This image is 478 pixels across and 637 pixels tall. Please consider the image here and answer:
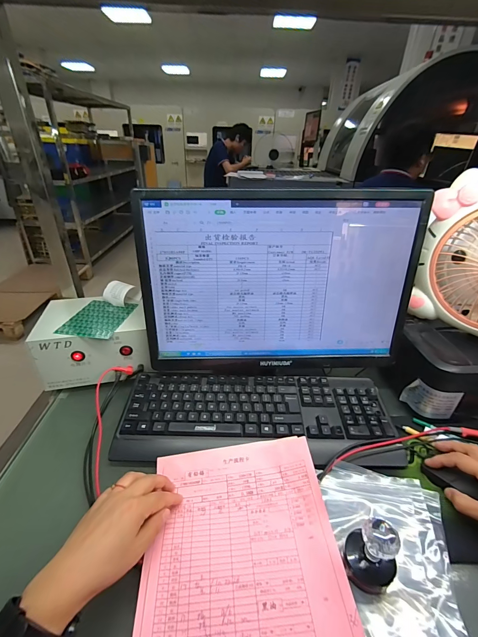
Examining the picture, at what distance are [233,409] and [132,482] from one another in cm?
17.9

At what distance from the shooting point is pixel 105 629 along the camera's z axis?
0.298 meters

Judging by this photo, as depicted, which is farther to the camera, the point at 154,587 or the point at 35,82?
the point at 35,82

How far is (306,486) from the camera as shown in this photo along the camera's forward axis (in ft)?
1.255

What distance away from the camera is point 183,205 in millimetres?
423

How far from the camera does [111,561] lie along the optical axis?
277 millimetres

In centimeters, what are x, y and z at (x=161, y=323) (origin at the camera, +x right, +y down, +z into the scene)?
(-13.0, 0.8, 49.1)

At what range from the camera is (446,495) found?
1.267 feet

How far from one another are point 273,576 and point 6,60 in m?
0.750

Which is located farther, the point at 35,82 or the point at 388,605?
the point at 35,82

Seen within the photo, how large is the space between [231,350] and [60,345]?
29.1 centimetres

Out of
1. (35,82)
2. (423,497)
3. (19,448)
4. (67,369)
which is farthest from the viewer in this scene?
(35,82)

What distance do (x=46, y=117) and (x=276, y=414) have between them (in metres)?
2.673

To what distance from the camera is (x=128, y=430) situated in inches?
17.62

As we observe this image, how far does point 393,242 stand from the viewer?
1.478 feet

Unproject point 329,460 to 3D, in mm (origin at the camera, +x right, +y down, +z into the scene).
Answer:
(130, 204, 422)

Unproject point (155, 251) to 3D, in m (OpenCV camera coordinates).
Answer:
(-0.127, -0.102, 0.446)

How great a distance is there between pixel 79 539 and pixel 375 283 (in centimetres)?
50.6

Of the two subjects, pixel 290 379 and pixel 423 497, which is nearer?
pixel 423 497

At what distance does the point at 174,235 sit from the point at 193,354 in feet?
0.663

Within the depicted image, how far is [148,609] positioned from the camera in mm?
291

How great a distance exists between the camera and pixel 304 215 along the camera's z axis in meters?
0.431

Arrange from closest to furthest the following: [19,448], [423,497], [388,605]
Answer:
[388,605] → [423,497] → [19,448]
